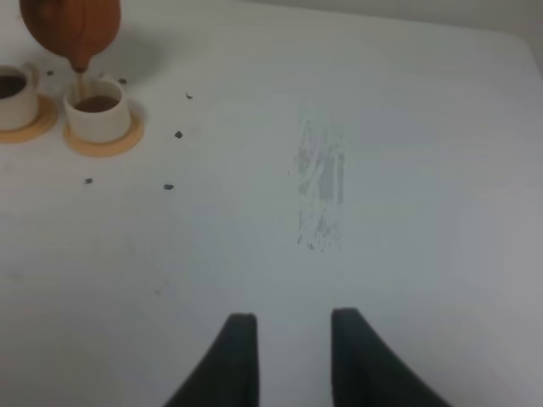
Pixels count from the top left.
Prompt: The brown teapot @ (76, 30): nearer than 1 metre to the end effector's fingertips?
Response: yes

